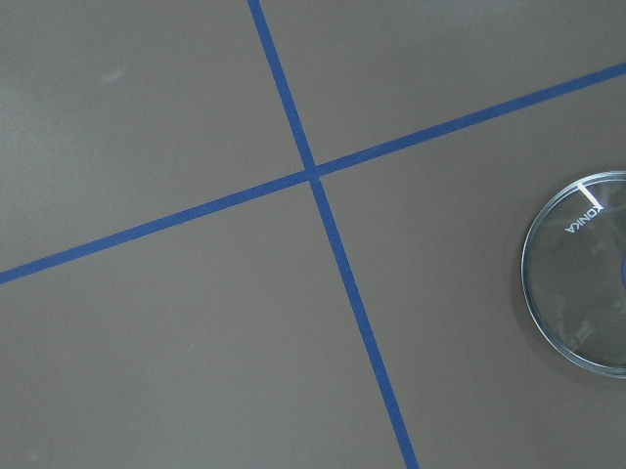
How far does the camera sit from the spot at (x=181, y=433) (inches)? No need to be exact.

Around 15 in

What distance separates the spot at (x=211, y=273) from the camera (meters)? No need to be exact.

Around 0.39 m

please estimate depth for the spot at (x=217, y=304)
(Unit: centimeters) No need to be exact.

Around 39 cm

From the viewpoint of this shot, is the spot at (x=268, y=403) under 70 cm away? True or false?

True

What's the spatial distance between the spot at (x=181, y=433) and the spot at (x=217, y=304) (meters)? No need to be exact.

Around 0.11 m

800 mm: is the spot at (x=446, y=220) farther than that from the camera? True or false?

False

